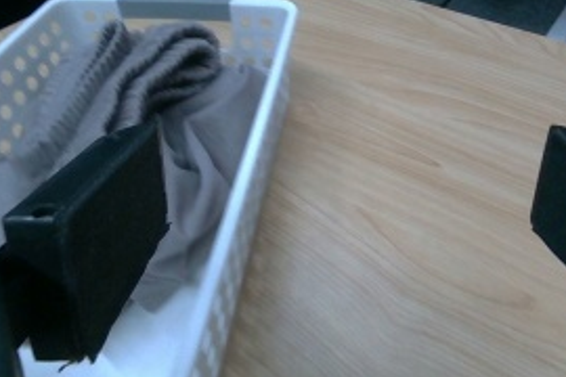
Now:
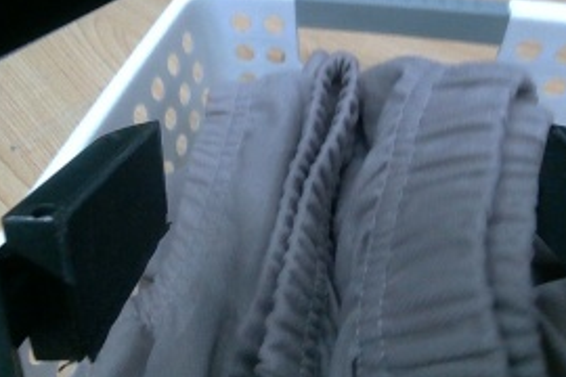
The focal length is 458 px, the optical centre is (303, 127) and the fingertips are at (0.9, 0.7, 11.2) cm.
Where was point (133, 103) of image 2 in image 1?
[13, 57]
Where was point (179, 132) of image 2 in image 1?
[50, 80]
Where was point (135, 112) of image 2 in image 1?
[15, 61]
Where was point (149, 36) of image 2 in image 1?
[27, 22]
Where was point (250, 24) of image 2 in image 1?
[95, 17]
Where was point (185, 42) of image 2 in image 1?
[53, 28]
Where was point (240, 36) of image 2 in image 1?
[90, 24]
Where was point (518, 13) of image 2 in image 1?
[233, 2]
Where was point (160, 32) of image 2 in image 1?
[33, 21]
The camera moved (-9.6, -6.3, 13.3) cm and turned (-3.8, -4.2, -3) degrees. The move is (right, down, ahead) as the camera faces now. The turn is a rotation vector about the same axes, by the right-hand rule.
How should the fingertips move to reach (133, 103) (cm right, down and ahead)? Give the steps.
Same point in image 1: (13, 57)
Lens distortion: small
With the camera's turn undone = (13, 57) rotated by (3.8, 4.2, 3) degrees = (59, 15)
Disparity in y = 15 - 103 = -88 px
Pixels from centre = 15 - 127 = -112 px
Depth = (focal length * move down - pixels from centre * move ahead) / disparity = (458 * (-6.3) - (-112) * 13.3) / (-88) = (-2885.4 - (-1489.6)) / (-88) = -1395.8 / (-88) = 15.9 cm
Right of the camera = (x - centre x) * depth / focal length = (133 - 303) * 15.9 / 458 = -5.9 cm
Down from the camera = (y - centre y) * depth / focal length = (103 - 127) * 15.9 / 458 = -0.8 cm
Offset = (right, down, depth) - fingertips = (-5.9, -0.8, 15.9) - (0.9, 0.7, 11.2) = (-6.8, -1.5, 4.7) cm
Between the fingers? no
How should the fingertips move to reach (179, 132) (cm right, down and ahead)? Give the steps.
Same point in image 1: (50, 80)
Lens distortion: small
With the camera's turn undone = (50, 80) rotated by (3.8, 4.2, 3) degrees = (93, 39)
Disparity in y = 39 - 132 = -93 px
Pixels from centre = 39 - 127 = -88 px
Depth = (focal length * move down - pixels from centre * move ahead) / disparity = (458 * (-6.3) - (-88) * 13.3) / (-93) = (-2885.4 - (-1170.4)) / (-93) = -1715 / (-93) = 18.4 cm
Right of the camera = (x - centre x) * depth / focal length = (179 - 303) * 18.4 / 458 = -5.0 cm
Down from the camera = (y - centre y) * depth / focal length = (132 - 127) * 18.4 / 458 = 0.2 cm
Offset = (right, down, depth) - fingertips = (-5.0, 0.2, 18.4) - (0.9, 0.7, 11.2) = (-5.9, -0.5, 7.2) cm
Between the fingers? no
